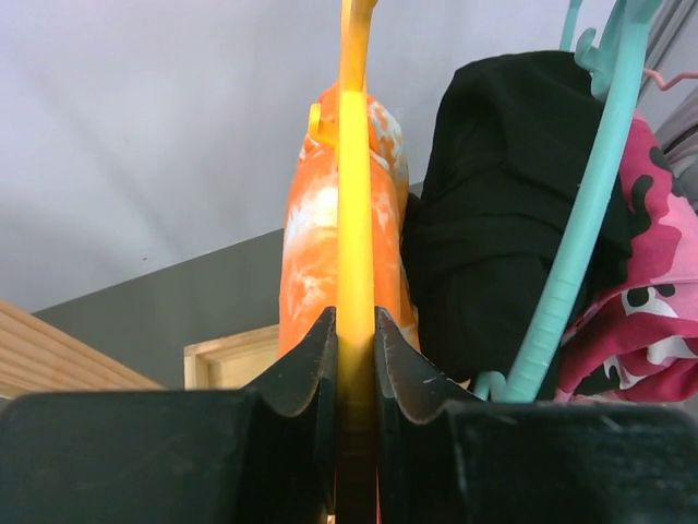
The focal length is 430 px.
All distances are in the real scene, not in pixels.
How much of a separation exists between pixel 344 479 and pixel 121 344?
0.651 metres

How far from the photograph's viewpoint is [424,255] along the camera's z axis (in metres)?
0.243

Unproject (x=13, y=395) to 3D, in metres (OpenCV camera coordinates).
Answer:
(-0.198, 0.077, 0.244)

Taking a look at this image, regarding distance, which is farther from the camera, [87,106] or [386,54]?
[386,54]

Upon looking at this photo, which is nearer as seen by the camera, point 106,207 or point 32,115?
point 32,115

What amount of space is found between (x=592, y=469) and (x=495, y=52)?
2.143 feet

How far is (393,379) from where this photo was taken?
0.086 m

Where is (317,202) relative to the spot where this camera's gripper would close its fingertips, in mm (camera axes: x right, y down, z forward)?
(-15, -43, 18)

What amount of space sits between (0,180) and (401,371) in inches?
22.95

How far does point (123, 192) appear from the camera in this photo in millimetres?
556

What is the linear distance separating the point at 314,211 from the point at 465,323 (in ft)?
0.306

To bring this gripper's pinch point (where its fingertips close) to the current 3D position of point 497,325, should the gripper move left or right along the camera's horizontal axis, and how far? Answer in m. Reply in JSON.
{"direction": "right", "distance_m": 0.067}

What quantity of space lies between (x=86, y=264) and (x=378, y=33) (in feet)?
1.744

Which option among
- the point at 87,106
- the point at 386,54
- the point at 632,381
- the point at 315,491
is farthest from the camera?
the point at 386,54

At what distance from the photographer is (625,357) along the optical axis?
0.873 ft

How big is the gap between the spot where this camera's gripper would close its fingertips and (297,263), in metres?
0.032

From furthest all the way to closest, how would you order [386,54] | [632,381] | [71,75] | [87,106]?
[386,54] > [87,106] > [71,75] > [632,381]

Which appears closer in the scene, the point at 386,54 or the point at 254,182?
the point at 386,54

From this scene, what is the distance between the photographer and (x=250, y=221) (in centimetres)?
68.9

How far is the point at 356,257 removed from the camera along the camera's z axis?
0.391 feet

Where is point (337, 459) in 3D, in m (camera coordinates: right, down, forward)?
(-0.004, 0.046, 0.099)

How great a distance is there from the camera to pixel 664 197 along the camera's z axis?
27.6 centimetres

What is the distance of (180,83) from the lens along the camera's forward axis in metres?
0.464

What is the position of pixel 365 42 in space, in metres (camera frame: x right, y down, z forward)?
(0.004, -0.070, 0.134)

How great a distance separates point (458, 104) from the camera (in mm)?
260

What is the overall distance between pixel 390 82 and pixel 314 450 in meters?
0.566

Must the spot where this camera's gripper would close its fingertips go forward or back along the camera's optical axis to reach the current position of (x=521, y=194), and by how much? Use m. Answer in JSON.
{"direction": "forward", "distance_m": 0.073}
